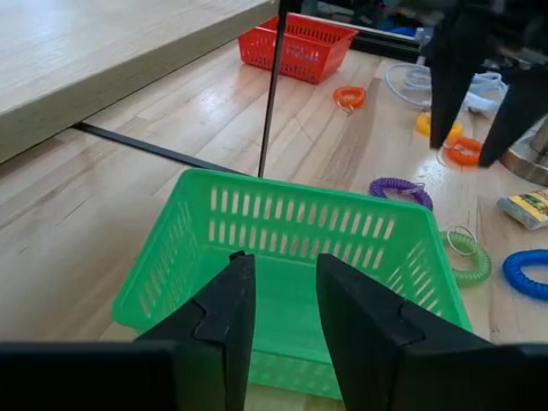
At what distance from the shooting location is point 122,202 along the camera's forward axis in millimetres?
290

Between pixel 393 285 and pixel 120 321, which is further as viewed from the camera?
pixel 393 285

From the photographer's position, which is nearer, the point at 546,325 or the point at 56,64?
the point at 56,64

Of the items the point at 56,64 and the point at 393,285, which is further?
the point at 393,285

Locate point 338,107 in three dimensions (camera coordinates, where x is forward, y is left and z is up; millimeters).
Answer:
(474, -81, 124)

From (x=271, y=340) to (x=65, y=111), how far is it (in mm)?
162

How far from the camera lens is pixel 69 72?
11.2cm

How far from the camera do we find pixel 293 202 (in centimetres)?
23.4

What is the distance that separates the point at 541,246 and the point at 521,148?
0.453ft

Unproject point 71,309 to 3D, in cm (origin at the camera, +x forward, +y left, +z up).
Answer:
(21.1, 12.1, -6.2)

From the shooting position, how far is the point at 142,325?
0.525 feet

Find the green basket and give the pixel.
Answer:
(284, 251)

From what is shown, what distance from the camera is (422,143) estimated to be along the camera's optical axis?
1.391ft

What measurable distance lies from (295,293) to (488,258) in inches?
6.04

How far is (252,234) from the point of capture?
25.0 centimetres

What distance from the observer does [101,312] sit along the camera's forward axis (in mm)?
213

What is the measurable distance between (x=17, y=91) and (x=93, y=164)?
0.24 metres

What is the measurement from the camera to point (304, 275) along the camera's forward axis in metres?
0.25
